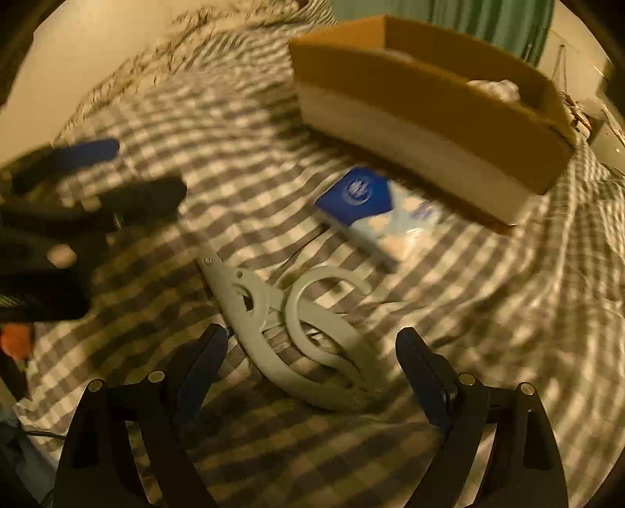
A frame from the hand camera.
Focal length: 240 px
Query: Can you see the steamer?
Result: No.
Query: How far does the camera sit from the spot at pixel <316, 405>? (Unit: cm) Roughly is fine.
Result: About 11 cm.
